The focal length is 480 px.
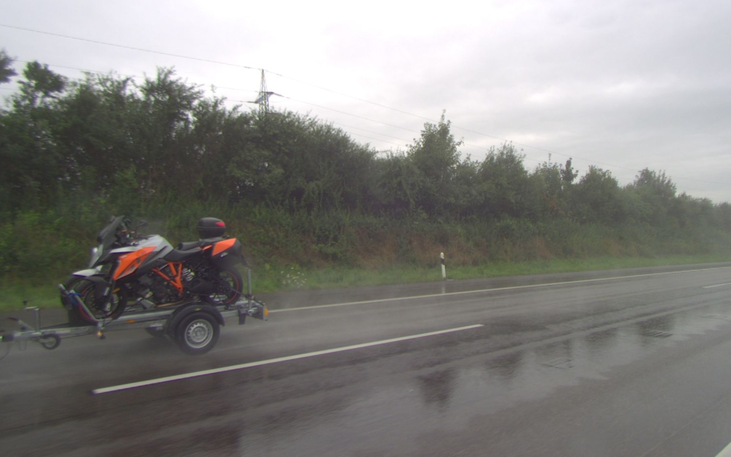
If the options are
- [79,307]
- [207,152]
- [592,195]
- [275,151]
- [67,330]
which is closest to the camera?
[67,330]

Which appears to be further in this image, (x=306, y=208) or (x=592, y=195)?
(x=592, y=195)

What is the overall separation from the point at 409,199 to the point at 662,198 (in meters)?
34.3

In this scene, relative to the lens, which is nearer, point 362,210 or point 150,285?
point 150,285

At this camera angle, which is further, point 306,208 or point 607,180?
point 607,180

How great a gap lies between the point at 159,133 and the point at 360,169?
1046cm

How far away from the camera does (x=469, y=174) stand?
103 feet

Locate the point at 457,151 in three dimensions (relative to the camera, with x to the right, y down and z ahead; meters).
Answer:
(6.26, -4.99, 31.98)

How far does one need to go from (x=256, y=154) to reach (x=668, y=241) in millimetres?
38487

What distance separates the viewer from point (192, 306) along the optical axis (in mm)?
6519

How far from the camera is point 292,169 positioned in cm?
2194

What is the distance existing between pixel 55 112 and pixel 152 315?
13944mm

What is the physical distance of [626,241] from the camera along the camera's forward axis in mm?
37476

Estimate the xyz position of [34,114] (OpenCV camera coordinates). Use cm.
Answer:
(-1083, -358, 1617)

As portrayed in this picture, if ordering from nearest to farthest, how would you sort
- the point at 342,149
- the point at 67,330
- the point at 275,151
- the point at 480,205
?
the point at 67,330 < the point at 275,151 < the point at 342,149 < the point at 480,205

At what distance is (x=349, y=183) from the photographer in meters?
24.5

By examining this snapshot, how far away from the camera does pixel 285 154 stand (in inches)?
834

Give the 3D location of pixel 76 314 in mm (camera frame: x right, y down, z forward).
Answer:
(-3675, 1054, 6205)

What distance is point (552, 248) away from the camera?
3050 cm

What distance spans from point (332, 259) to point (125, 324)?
538 inches

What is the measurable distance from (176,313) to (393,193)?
2008 cm

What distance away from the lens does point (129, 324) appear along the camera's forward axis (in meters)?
6.36

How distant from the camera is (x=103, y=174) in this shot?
61.4 feet
